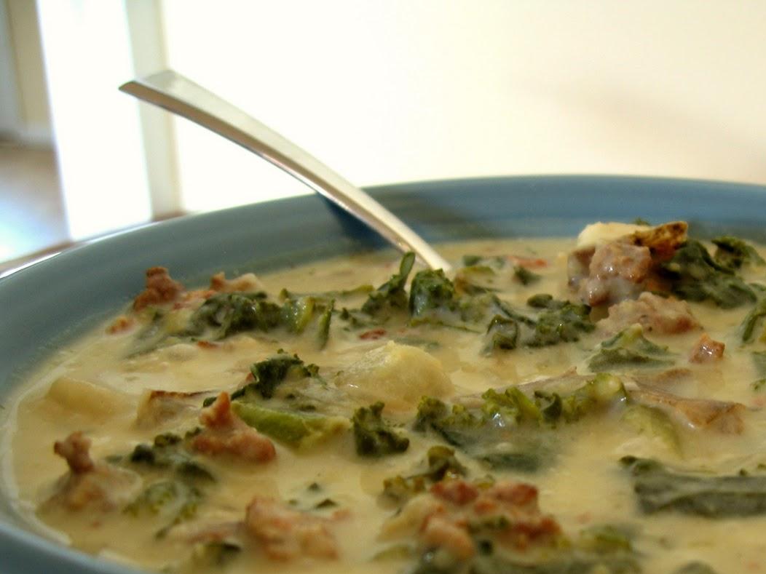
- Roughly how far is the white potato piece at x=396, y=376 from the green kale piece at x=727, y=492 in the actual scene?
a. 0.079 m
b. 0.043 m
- a
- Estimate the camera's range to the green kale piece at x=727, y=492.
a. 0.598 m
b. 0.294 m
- b
